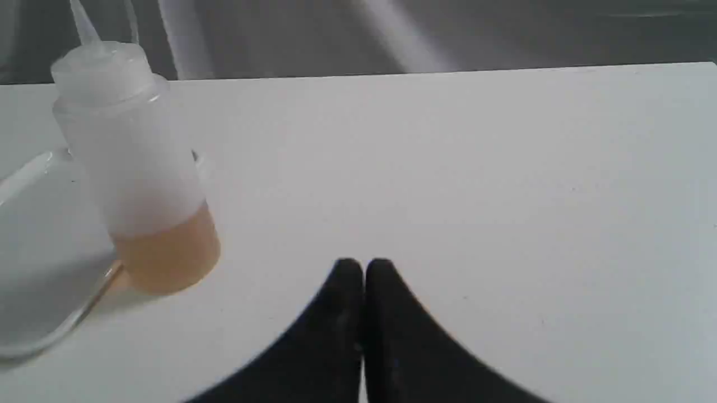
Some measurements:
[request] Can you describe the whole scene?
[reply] A white table fills most of the view, and its right side is empty. On the left, a translucent plastic bottle with a pointed nozzle holds some amber liquid, next to a pale tray-like object with a raised rim. Two dark gripper fingers reach up from the bottom with their tips close together, and the area behind the table is grey.
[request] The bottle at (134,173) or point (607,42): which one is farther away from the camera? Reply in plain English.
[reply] Probably point (607,42).
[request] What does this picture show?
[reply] A translucent squeeze bottle with some amber liquid in it is on the left of a mostly bare white table, with the dark tips of a gripper in the foreground.
